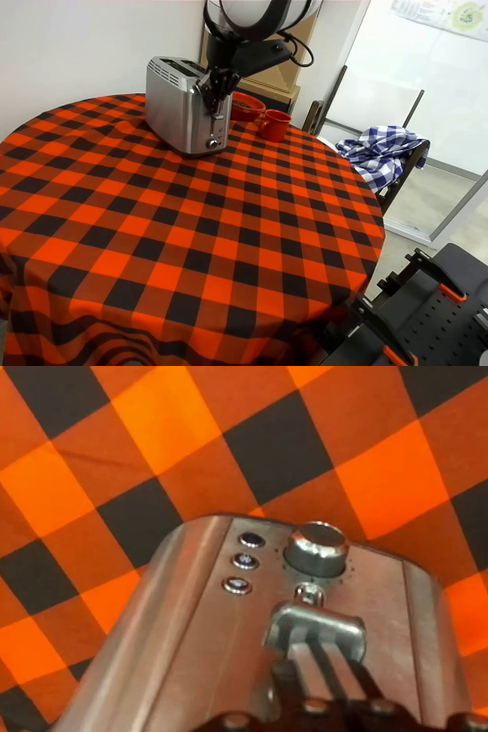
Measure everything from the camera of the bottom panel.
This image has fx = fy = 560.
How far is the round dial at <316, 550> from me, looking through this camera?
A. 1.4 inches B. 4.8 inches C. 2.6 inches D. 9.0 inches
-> D.
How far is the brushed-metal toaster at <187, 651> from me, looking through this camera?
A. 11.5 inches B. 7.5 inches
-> B.
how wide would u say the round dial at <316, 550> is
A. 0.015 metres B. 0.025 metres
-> B.
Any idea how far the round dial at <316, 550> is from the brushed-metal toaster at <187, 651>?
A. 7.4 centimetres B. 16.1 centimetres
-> A.
